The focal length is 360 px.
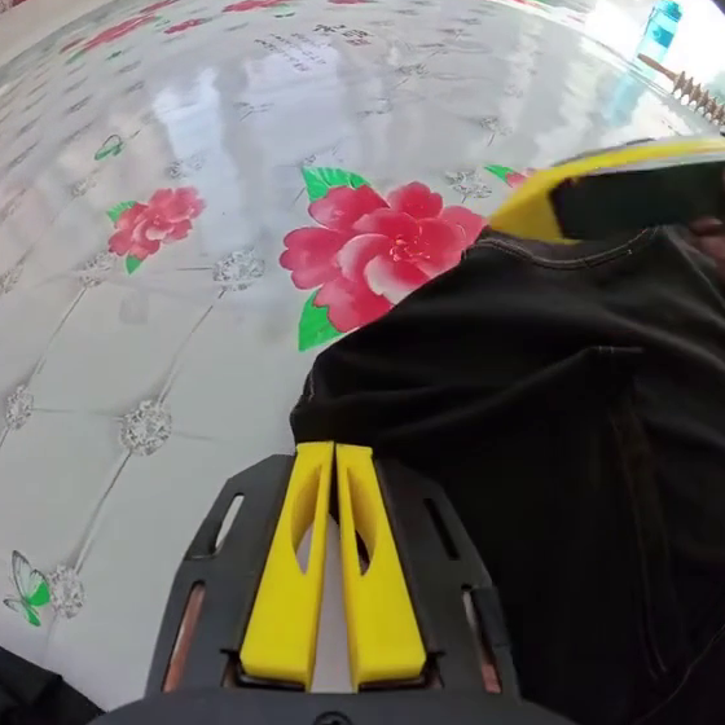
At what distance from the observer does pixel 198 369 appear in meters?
0.188

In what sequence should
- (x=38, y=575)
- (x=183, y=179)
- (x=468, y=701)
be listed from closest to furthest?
(x=468, y=701)
(x=38, y=575)
(x=183, y=179)

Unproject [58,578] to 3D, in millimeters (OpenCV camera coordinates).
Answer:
(-173, 110, 133)

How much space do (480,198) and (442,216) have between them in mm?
41

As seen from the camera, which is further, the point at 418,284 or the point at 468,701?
the point at 418,284

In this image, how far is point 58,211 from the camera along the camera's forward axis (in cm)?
25.1

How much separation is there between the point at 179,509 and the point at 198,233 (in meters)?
0.179

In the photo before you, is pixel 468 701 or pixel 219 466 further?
pixel 219 466

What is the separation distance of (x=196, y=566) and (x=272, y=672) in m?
0.031

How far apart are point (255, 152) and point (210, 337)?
0.174 meters

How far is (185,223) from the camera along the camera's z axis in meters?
0.235

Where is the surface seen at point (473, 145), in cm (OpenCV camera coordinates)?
(9.4, -19.0, 28.5)

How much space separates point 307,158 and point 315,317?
14.9 centimetres

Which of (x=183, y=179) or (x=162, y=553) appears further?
(x=183, y=179)

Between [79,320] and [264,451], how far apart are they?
0.164 metres

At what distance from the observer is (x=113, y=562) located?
0.462ft

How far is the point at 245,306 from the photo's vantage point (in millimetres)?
206

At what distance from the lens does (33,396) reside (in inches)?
7.04

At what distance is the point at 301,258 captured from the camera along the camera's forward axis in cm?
22.1

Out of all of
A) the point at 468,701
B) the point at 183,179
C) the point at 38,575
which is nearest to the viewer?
the point at 468,701

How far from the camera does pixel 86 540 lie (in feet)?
0.474

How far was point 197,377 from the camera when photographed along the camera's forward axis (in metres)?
0.186

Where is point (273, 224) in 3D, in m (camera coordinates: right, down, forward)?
(-0.057, -0.093, 0.233)
